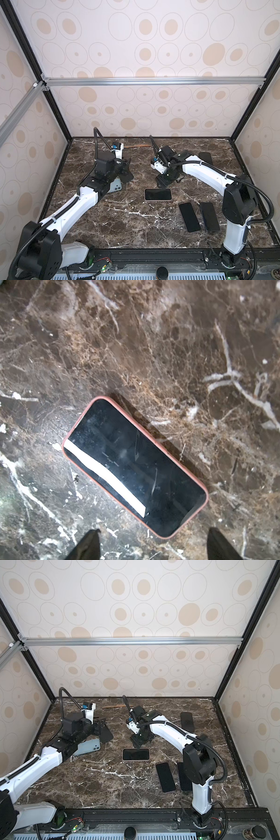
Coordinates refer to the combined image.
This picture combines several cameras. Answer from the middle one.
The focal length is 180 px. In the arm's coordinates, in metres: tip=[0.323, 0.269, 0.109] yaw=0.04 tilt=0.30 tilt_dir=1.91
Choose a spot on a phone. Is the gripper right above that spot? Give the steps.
Phone: pixel (135, 466)
Where the gripper would land: (158, 473)
Offset right in the image ≈ -0.024 m
Offset up in the image ≈ 0.007 m
Image right, in the arm's axes = (cos(yaw), sin(yaw)) = (cos(0.04), sin(0.04)) = (0.999, 0.040)
Image up, in the arm's axes = (-sin(yaw), cos(yaw)) = (-0.040, 0.999)
Move = offset right × image right + offset up × image up = -0.024 × (0.999, 0.040) + 0.007 × (-0.040, 0.999) = (-0.024, 0.006) m
New position = tip + move = (0.323, 0.269) + (-0.024, 0.006) = (0.299, 0.275) m
Length of the move = √((-0.024)² + 0.006²) = 0.025 m
Lined up (within 0.02 m)? 0.025 ≥ 0.02, so no
